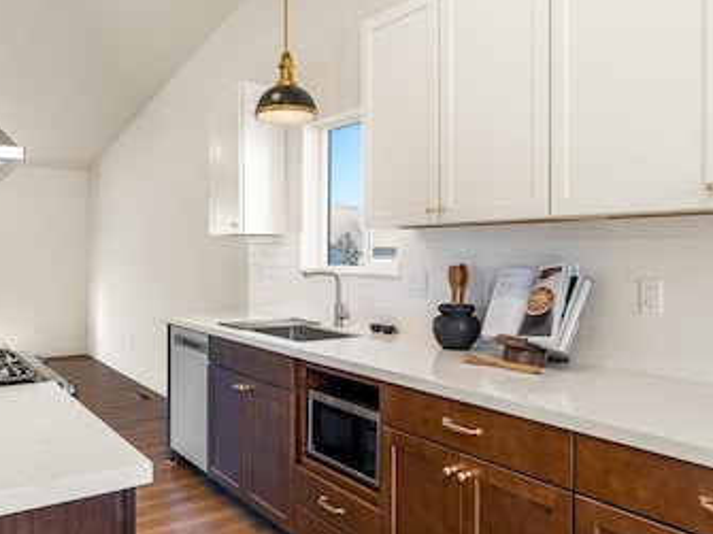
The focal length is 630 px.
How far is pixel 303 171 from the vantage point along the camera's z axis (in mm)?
3669

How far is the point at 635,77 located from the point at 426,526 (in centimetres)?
146

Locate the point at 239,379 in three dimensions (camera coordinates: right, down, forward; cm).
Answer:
(-57, 55, 304)

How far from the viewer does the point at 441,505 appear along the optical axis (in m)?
1.92

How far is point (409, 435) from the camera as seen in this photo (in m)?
2.04

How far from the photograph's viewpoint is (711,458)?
1.29 metres

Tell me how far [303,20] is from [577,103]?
2.36 metres

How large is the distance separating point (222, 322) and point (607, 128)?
236cm

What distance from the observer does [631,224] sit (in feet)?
6.87

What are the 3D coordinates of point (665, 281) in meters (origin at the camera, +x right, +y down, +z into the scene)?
(0.97, 0.05, 2.01)

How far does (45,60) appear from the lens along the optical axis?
485 centimetres

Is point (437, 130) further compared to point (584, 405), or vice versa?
point (437, 130)

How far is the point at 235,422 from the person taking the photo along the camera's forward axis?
309 cm

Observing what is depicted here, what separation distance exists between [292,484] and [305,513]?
136 millimetres

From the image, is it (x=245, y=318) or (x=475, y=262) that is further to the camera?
(x=245, y=318)

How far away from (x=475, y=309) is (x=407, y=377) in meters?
0.66

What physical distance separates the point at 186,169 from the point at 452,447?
12.9 feet

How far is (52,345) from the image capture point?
745 centimetres

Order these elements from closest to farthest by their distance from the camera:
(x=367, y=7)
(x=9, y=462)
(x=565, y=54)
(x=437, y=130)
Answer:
1. (x=9, y=462)
2. (x=565, y=54)
3. (x=437, y=130)
4. (x=367, y=7)

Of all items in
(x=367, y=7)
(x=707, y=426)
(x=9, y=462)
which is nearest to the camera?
(x=9, y=462)

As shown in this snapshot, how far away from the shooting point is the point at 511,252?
97.6 inches

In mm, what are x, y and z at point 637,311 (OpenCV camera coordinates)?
(912, 145, 2077)
